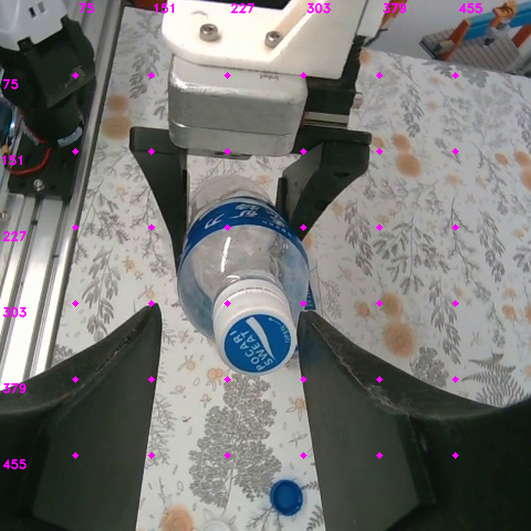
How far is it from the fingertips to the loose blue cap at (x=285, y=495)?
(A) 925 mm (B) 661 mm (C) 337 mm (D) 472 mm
(C)
